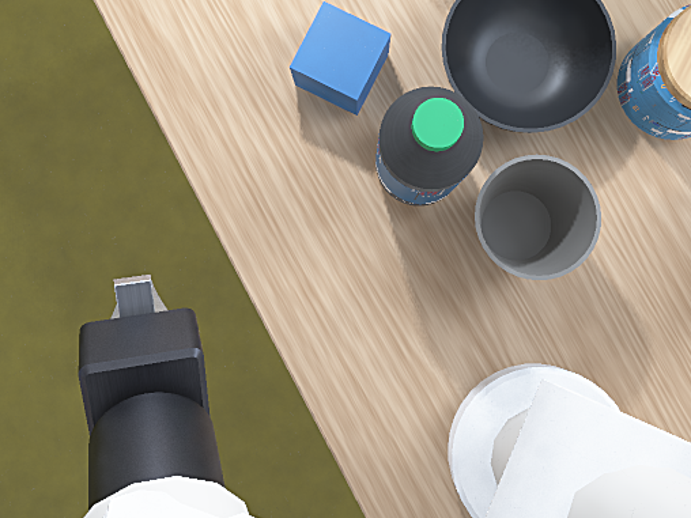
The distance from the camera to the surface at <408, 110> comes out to 52.0 cm.
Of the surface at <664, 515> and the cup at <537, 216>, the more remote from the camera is the cup at <537, 216>.
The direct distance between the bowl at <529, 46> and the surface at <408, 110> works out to 18.3 cm.
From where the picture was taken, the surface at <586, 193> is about 57.3 cm away.
